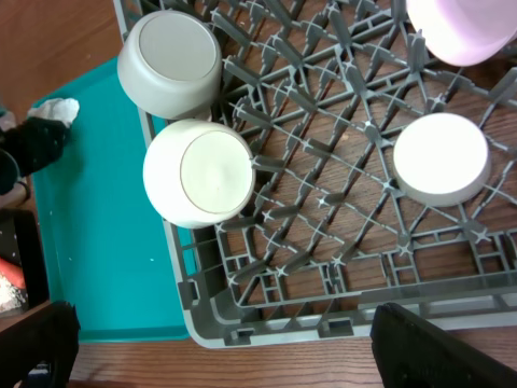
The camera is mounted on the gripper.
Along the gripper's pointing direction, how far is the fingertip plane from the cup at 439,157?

0.159 metres from the fingertips.

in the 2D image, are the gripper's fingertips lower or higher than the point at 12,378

The gripper's fingertips are higher in the 2D image.

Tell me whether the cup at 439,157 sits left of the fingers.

Nope

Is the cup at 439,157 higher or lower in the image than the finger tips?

The cup at 439,157 is higher in the image.

